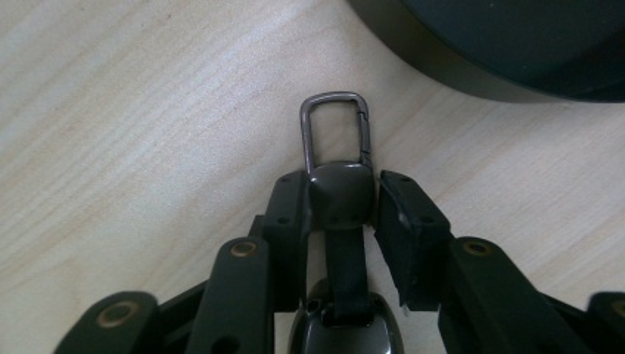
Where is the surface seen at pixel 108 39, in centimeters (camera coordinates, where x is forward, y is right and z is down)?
(9.6, -6.2, -4.2)

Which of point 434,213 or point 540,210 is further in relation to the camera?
point 540,210

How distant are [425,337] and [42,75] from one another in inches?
6.15

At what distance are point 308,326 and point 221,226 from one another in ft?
0.15

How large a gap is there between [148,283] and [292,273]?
7.0 centimetres

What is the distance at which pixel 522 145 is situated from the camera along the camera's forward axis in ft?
0.35

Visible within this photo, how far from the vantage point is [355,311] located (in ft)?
0.28

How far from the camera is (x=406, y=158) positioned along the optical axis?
0.11 meters

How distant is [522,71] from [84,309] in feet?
0.56

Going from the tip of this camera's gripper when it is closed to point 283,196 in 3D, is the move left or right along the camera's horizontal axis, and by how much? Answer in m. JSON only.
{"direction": "left", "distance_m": 0.017}

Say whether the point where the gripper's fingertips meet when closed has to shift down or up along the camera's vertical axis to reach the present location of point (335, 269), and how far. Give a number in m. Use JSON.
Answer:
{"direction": "down", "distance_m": 0.018}

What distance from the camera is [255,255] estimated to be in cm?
6.5

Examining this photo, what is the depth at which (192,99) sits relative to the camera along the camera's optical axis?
0.10 metres

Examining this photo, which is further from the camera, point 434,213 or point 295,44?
point 295,44

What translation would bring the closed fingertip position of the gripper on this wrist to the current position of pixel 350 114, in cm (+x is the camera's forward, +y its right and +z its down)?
(-1.0, 0.2, -2.8)

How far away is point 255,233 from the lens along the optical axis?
0.252ft

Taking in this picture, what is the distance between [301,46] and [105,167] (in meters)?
0.07

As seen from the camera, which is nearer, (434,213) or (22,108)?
(434,213)

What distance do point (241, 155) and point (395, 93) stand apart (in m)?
0.05

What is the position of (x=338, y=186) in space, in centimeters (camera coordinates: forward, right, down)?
(8.9, 0.7, 0.3)

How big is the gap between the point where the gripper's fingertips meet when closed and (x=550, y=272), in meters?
0.08

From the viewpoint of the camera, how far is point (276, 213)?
0.07 metres

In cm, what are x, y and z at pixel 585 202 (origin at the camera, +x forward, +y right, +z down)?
(11.3, 9.7, 0.9)

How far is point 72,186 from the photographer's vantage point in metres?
0.10

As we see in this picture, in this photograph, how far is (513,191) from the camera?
0.11 metres
